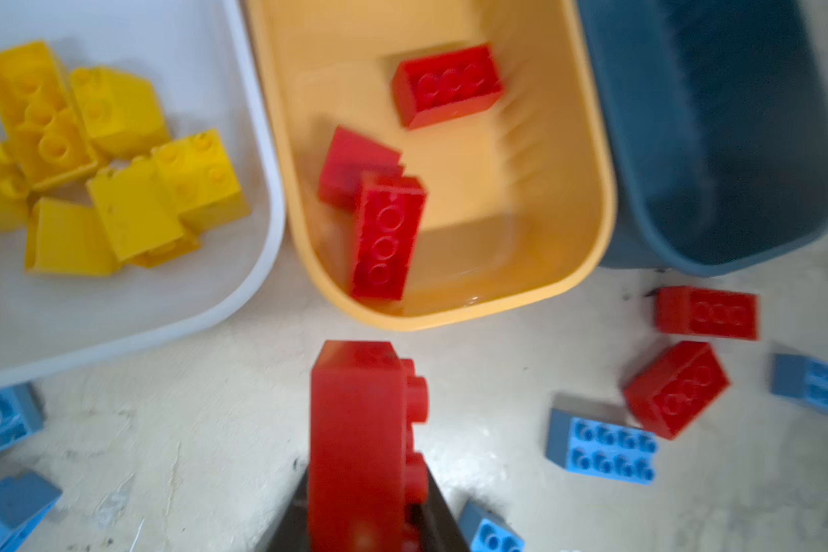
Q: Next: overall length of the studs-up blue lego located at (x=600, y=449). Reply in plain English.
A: 2.7 inches.
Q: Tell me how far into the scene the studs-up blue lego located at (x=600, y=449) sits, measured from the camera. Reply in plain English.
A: Estimated at 8.2 inches.
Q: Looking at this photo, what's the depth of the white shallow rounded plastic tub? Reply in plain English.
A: I'd say 6.8 inches.
